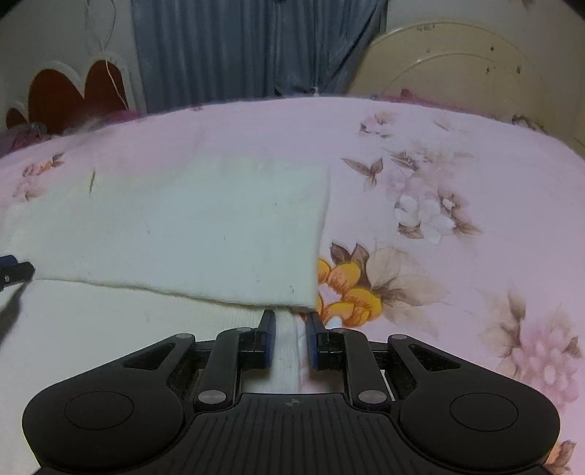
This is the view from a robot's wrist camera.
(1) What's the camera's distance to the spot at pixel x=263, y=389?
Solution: Depth: 0.114m.
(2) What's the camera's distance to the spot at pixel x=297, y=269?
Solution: Depth: 0.172m.
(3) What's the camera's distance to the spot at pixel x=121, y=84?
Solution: Depth: 1.127m.
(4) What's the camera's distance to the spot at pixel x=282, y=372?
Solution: Depth: 0.119m.
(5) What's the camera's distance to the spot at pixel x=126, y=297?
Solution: Depth: 0.161m.
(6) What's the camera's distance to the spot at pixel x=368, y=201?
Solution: Depth: 0.230m.
